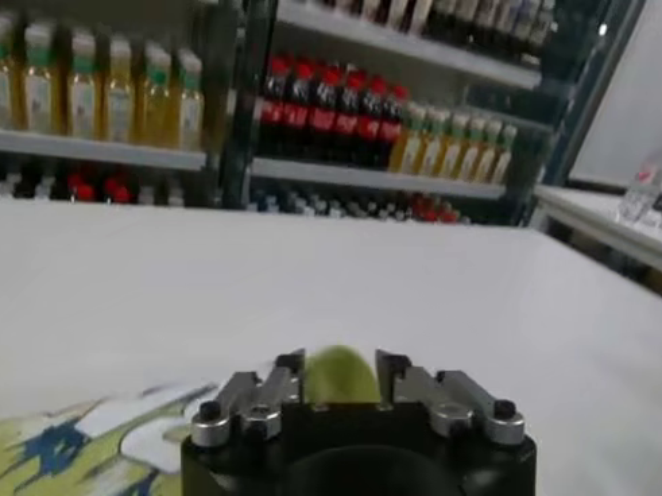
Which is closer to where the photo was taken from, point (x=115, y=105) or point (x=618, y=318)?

point (x=618, y=318)

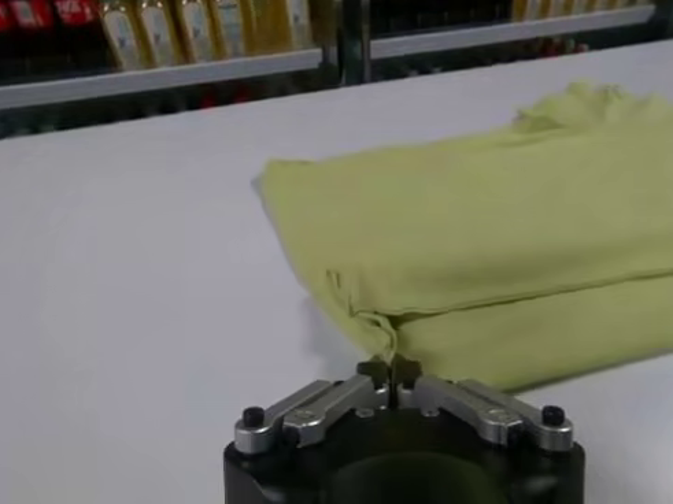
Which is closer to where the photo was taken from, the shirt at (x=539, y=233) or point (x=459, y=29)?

the shirt at (x=539, y=233)

